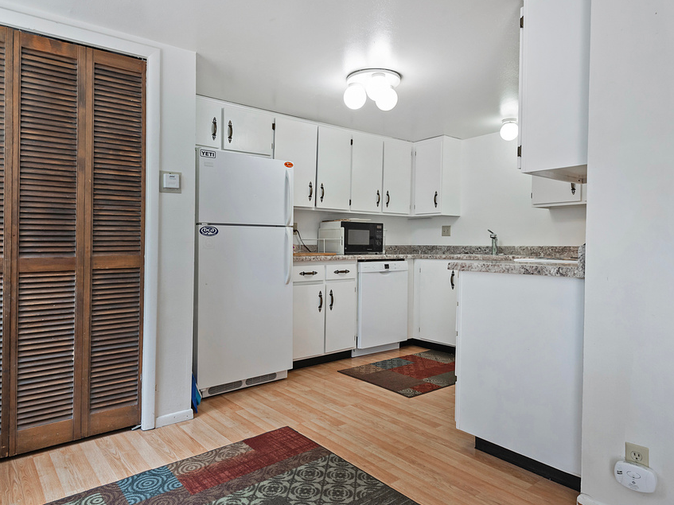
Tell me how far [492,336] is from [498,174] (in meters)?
2.72

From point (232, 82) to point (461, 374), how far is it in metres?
2.46

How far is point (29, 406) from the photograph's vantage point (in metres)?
2.13

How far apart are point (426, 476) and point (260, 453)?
0.82m

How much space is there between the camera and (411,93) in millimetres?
3246

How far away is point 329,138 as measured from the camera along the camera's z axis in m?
4.07

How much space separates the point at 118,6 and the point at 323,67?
1217 mm

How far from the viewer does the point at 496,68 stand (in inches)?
109

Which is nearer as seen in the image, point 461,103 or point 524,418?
point 524,418

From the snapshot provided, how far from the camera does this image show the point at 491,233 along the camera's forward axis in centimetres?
441

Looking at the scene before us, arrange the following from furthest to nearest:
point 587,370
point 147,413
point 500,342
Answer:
1. point 147,413
2. point 500,342
3. point 587,370

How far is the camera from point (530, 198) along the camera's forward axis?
13.7 feet

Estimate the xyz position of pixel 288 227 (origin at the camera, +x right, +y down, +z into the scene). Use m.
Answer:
(-0.37, -0.19, 3.25)

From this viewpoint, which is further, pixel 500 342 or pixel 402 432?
pixel 402 432

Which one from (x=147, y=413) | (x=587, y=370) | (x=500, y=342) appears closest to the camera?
(x=587, y=370)

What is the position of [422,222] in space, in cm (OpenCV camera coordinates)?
(101, -36, 514)

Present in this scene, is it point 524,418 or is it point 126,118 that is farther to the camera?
point 126,118

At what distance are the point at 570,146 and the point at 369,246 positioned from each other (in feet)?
8.32

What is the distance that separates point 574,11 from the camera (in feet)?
6.09

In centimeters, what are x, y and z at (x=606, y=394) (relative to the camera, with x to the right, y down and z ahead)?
(102, 54, 167)

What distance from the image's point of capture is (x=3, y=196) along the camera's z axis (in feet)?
6.74

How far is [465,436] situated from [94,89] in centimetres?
276

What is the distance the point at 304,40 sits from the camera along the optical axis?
2439 mm
